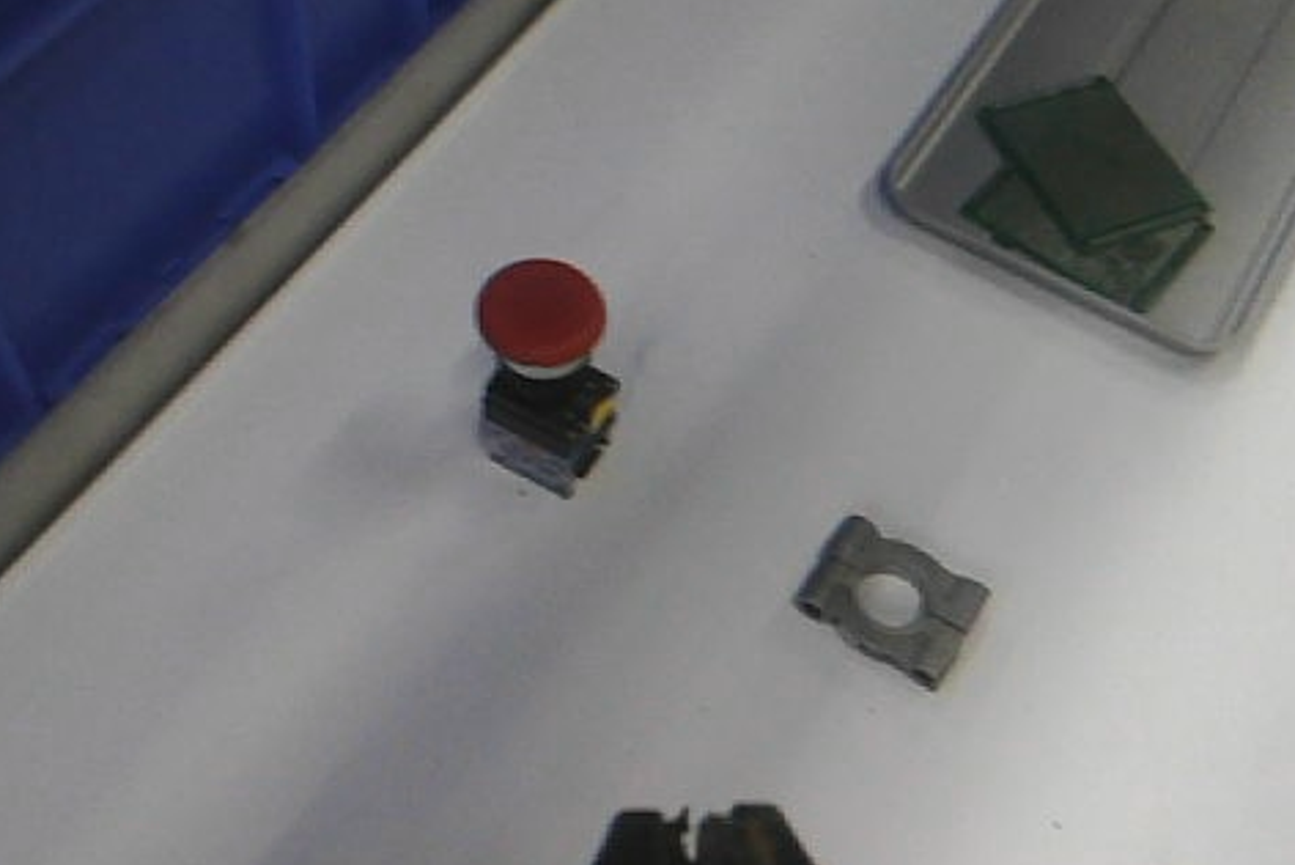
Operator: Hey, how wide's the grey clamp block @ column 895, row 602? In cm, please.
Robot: ~5.3cm
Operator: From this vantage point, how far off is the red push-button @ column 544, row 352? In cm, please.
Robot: ~39.1cm
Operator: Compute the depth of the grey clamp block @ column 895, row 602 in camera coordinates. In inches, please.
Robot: ~17.3in
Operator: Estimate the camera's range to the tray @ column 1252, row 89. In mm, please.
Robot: ~563mm
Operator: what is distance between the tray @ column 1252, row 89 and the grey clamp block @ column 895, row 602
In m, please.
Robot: ~0.296m
